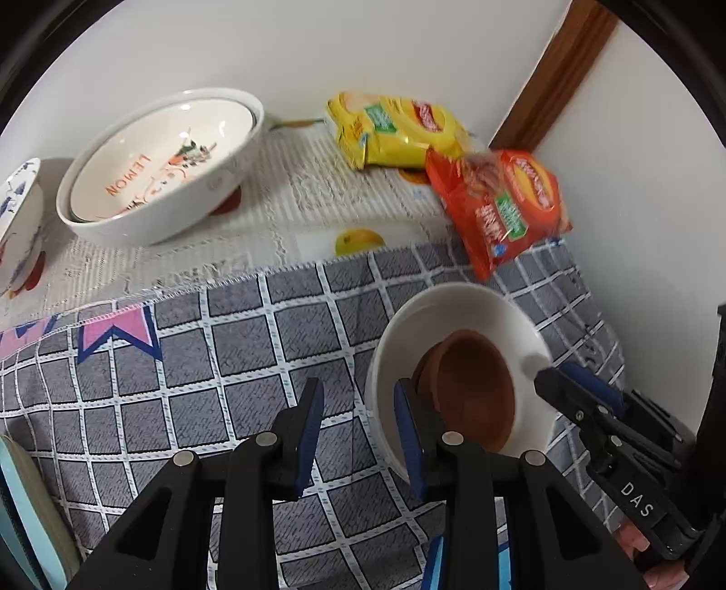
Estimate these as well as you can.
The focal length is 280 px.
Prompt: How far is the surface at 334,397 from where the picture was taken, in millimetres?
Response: 166 millimetres

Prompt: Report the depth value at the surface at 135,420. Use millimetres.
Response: 129 millimetres

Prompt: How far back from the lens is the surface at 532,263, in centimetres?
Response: 26.2 centimetres

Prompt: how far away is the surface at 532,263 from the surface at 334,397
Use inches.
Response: 9.9 inches

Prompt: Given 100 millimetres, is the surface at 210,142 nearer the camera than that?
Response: Nope

